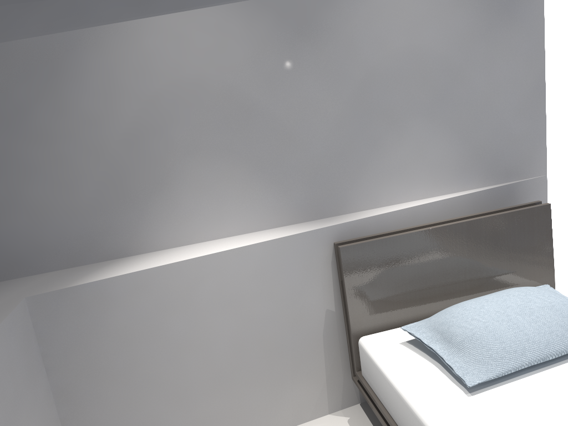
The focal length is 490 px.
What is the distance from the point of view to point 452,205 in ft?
7.64

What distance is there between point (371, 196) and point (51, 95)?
1426 millimetres

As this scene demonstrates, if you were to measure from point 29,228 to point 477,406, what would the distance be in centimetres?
181

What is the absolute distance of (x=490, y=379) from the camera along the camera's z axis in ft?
5.42

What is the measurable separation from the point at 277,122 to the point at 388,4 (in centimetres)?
71

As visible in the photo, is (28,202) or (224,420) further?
(224,420)

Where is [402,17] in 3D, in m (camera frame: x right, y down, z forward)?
(0.52, -0.86, 2.17)

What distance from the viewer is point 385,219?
2.23m

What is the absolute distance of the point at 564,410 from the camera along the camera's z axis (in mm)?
1510

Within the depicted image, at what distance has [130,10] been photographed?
193 cm

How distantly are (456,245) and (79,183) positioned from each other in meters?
1.64

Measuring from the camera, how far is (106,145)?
201cm

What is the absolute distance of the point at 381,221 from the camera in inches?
87.4

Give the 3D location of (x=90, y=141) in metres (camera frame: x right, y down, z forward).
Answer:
(-0.79, -0.29, 1.99)

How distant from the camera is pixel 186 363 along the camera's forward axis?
2.04m

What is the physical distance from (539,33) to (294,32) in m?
1.19

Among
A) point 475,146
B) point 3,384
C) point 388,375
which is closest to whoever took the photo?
point 3,384

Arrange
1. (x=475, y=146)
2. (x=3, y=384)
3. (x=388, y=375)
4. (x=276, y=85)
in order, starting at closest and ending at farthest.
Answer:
(x=3, y=384)
(x=388, y=375)
(x=276, y=85)
(x=475, y=146)

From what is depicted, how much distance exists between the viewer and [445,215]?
2.33 m

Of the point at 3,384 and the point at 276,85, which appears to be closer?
the point at 3,384

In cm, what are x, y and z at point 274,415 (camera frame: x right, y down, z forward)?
(-4, 91, 222)

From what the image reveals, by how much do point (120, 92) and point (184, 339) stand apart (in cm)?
104
